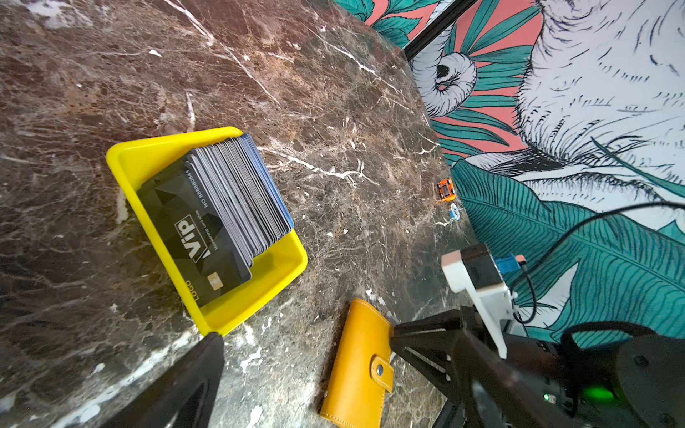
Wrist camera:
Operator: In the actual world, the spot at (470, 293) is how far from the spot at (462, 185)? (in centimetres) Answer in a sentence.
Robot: The Euclidean distance from the spot at (470, 293) to the spot at (462, 185) measures 56.5cm.
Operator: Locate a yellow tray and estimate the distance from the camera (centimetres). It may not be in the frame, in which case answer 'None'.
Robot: (275, 275), 20.2cm
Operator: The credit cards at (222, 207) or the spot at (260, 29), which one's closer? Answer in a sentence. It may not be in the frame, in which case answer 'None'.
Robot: Measured from the camera, the closer of the spot at (260, 29) and the credit cards at (222, 207) is the credit cards at (222, 207).
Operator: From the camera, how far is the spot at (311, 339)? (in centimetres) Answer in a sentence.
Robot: The spot at (311, 339) lies at roughly 23.9cm from the camera.
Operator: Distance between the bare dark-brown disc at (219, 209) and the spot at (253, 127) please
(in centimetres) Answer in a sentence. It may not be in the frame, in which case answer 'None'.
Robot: None
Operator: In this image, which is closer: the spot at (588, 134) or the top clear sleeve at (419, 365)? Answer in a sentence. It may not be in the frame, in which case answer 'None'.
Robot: None
